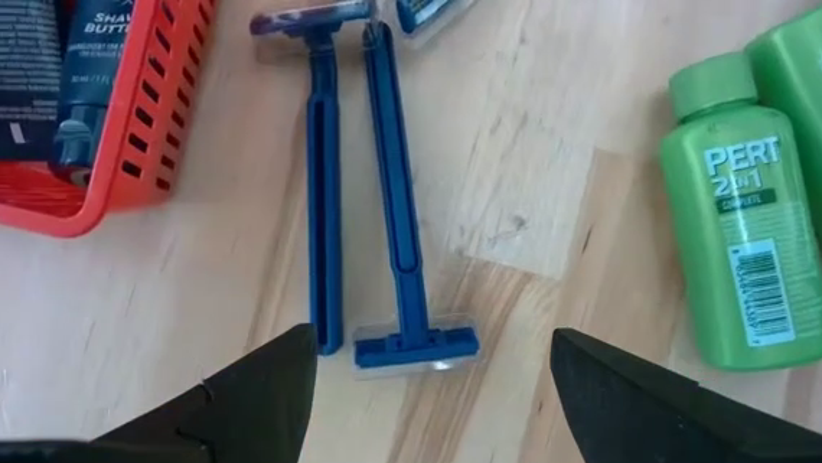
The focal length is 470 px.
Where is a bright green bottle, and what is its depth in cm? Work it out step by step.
Location: (730, 160)
Edge pixels: (709, 59), (771, 367)
Apparent span = sqrt((771 - 709)^2 + (367 - 59)^2) = 314 px
Actual span ≈ 9.6 cm
Depth = focal length * actual span / apparent span = 470 * 9.6 / 314 = 14.4 cm
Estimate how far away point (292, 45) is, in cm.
16.1
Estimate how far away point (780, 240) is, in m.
0.137
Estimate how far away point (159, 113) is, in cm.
12.9
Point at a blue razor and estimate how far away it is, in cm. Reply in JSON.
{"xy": [310, 23], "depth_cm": 14.8}
